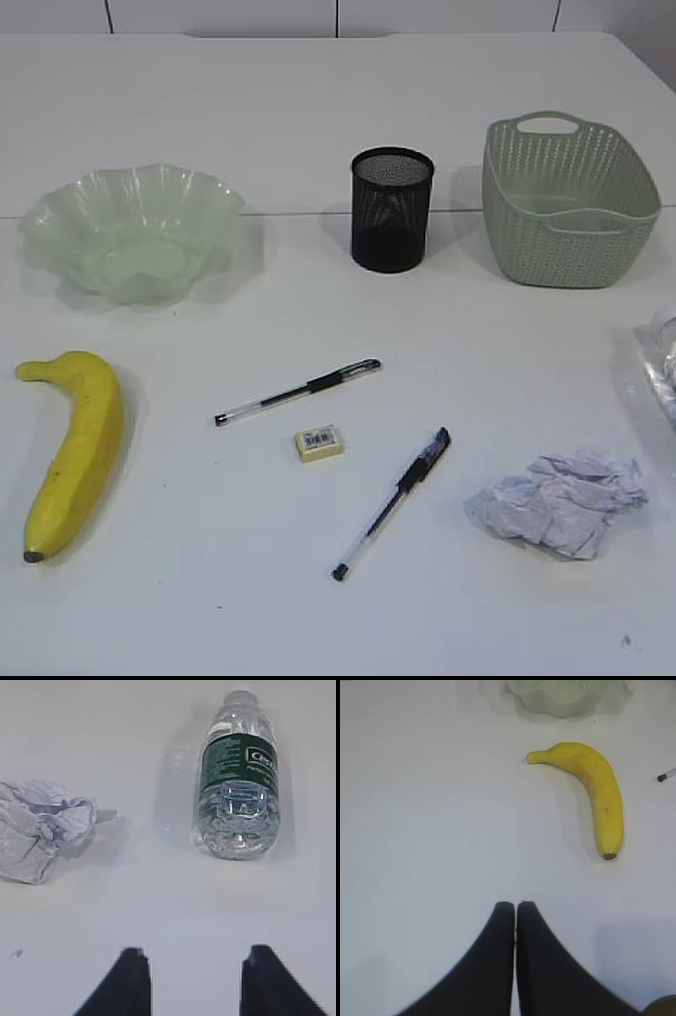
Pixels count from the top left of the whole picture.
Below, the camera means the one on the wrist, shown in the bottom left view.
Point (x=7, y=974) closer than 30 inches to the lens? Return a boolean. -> True
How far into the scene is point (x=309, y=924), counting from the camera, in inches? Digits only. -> 15.1
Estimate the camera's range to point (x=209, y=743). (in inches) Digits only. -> 17.3
